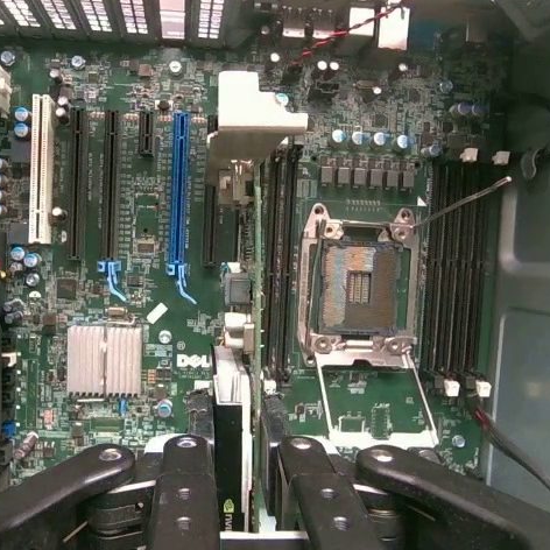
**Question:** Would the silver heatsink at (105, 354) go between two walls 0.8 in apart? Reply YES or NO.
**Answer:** NO

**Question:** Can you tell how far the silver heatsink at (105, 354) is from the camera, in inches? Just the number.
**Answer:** 11.0

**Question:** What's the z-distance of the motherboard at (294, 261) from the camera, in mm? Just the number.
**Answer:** 287

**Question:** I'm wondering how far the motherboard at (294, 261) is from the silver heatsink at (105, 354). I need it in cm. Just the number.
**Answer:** 12.9

